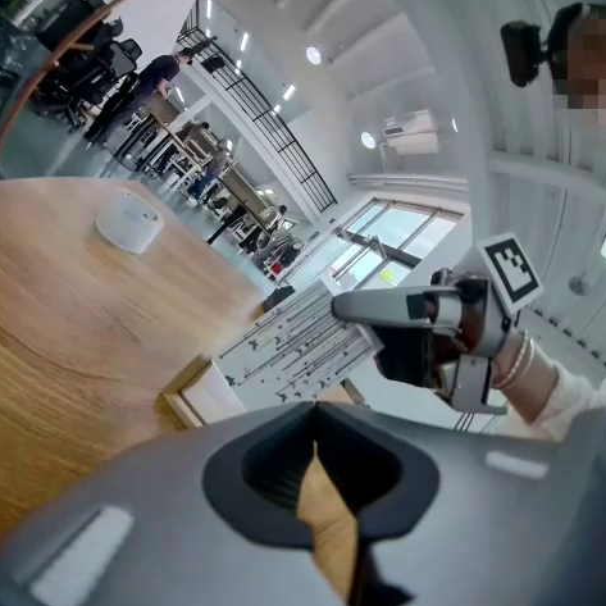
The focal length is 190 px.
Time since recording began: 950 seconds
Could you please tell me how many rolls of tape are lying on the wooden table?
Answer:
There is one roll of tape on the table.
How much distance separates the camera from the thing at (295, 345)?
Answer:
0.169m.
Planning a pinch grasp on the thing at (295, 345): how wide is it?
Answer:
0.114m.
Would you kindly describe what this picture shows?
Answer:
A wide-angle view from a gripper shows a wooden table with a white ring-shaped object on it, a hand holding another gripper with a square black-and-white marker, and people at desks in a bright, high-ceilinged workspace.
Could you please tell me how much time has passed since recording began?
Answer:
950 seconds.
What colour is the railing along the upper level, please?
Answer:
It is black.
